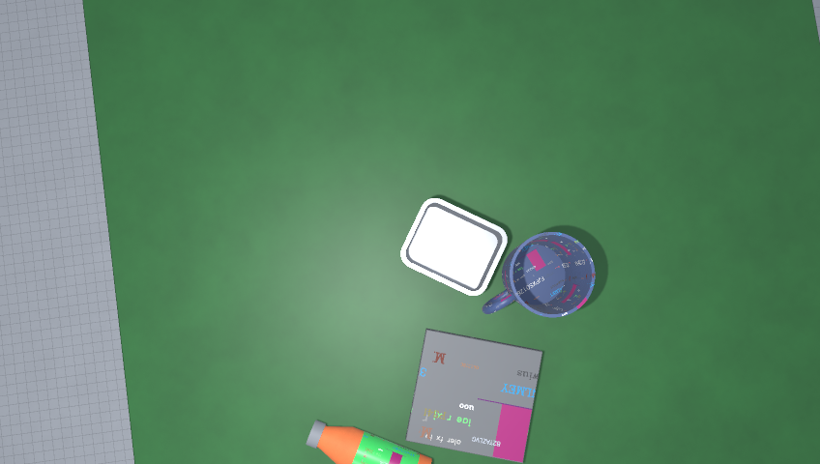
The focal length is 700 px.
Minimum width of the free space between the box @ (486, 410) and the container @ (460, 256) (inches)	1.9
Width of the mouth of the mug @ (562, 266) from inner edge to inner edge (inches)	3.3
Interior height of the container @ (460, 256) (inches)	1.9
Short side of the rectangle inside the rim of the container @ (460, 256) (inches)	3.0
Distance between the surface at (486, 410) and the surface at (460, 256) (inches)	7.3
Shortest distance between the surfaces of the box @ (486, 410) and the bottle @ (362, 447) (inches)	0.3
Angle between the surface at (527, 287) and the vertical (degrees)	90
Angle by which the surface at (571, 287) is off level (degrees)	87
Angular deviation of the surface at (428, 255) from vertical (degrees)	90
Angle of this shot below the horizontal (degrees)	86
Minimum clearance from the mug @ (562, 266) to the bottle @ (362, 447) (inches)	7.2
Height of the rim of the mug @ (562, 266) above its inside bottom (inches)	4.1
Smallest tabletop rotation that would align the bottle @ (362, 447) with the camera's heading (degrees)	69
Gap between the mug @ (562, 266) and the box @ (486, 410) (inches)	1.5
